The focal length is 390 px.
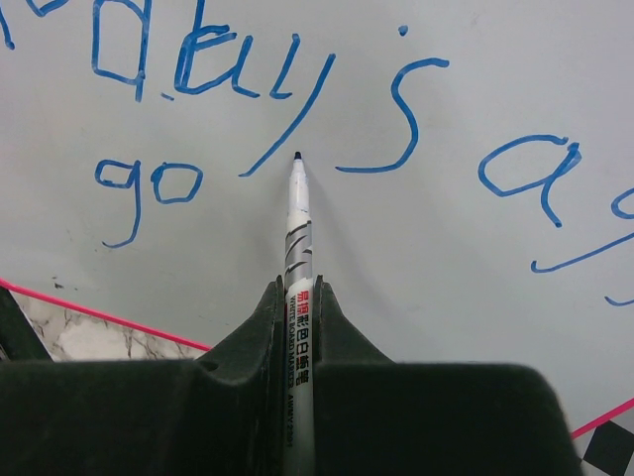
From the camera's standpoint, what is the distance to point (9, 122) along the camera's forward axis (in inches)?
6.79

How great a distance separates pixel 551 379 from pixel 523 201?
13.3 cm

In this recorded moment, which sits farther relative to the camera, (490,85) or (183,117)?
(183,117)

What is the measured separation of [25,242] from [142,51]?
14.7 cm

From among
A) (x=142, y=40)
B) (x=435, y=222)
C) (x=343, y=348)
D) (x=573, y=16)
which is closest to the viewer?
(x=343, y=348)

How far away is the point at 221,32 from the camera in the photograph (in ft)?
0.449

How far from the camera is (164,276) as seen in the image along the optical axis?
22.2 centimetres

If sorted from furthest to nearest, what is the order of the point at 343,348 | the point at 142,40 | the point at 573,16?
the point at 142,40, the point at 573,16, the point at 343,348

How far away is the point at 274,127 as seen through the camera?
15.6 centimetres

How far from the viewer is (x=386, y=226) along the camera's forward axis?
17.8 cm

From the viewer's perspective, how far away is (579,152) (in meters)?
0.146

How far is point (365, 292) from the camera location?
20.5cm

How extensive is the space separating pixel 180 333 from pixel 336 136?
174 mm

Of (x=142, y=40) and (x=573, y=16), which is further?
(x=142, y=40)

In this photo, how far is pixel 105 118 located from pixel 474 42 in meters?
0.148

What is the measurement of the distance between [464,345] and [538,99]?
0.139m

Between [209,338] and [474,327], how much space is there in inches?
6.41

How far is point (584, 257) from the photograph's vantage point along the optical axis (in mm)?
176

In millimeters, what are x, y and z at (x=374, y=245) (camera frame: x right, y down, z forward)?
(26, 2, 186)

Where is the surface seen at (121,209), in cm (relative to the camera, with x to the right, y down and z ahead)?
(-10.1, -1.5, 19.6)

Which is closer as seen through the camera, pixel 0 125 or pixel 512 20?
pixel 512 20

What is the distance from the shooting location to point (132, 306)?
245 mm

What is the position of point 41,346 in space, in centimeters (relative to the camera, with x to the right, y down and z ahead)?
(-21.3, 8.1, 29.4)
